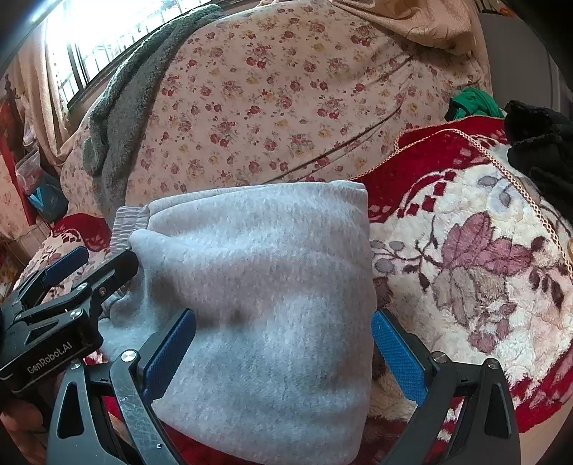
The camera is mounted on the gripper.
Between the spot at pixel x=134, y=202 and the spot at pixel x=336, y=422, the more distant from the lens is the spot at pixel x=134, y=202.
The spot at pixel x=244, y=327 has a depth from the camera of 13.4 centimetres.
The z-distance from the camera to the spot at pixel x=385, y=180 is 38.4 centimetres.
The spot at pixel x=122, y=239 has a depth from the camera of 18.8 centimetres.
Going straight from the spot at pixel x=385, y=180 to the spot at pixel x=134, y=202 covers 66.7 centimetres.
